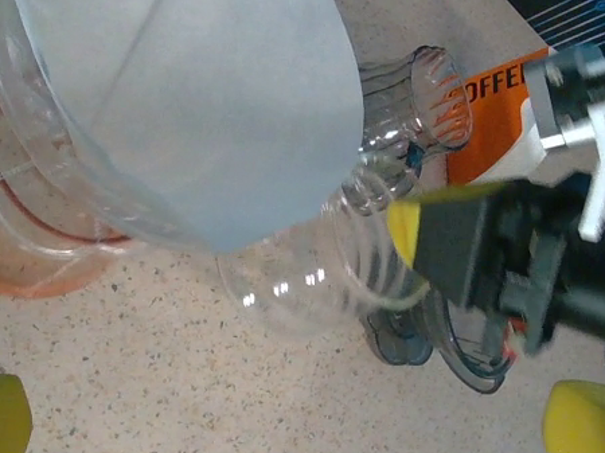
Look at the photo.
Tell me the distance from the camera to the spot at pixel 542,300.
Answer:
0.222m
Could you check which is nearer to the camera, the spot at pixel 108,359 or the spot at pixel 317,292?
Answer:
The spot at pixel 108,359
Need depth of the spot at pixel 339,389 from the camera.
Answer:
0.385m
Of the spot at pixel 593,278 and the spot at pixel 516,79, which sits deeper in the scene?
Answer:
The spot at pixel 516,79
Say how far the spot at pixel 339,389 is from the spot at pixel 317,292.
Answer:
0.072m
